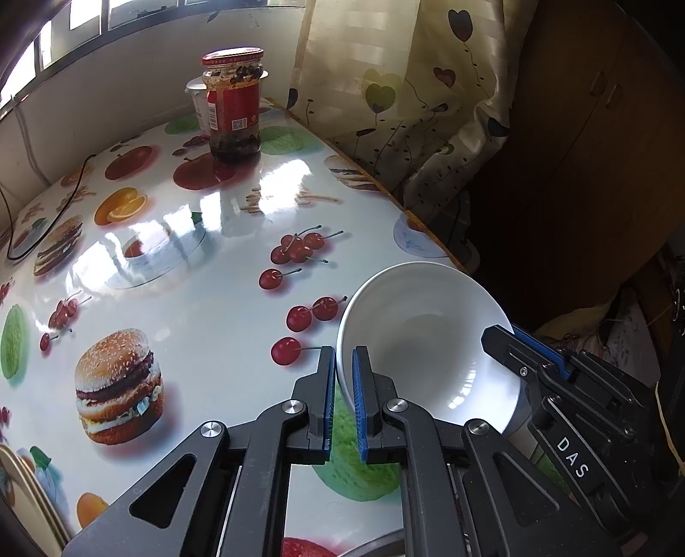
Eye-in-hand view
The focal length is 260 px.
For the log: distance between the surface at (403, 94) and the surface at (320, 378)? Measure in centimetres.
44.5
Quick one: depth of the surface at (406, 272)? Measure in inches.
5.7
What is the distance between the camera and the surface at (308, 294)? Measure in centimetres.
19.6
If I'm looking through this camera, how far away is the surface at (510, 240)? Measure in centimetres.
73.1
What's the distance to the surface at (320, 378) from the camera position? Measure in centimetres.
9.3
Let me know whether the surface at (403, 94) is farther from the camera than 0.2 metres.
Yep
